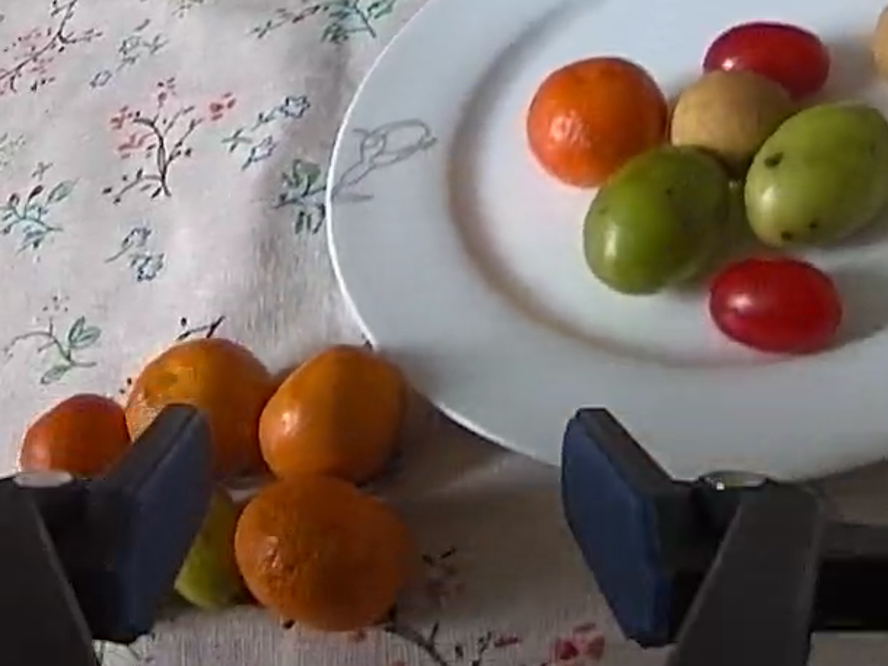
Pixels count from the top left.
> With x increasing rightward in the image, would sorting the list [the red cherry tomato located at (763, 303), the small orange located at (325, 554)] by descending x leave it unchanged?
Yes.
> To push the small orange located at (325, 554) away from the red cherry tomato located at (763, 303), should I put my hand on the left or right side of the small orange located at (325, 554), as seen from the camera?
Right.
